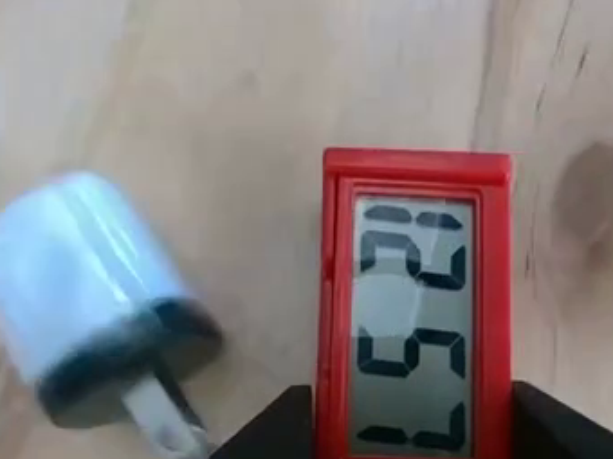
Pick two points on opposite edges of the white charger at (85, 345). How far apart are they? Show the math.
Actual span ≈ 2.8 cm
Edges: (31, 382), (182, 282)
Span in pixels = √((182 − 31)² + (382 − 282)²) = 181 px
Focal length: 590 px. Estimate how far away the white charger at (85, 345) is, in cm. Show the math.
Depth = focal length × actual span / span in pixels = 590 × 2.8 / 181 = 9.1 cm
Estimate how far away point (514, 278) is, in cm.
12.9
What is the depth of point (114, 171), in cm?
13.0
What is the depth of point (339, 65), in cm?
13.8
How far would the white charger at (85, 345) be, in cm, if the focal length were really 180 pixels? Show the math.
Depth = focal length × actual span / span in pixels = 180 × 2.8 / 181 = 2.8 cm
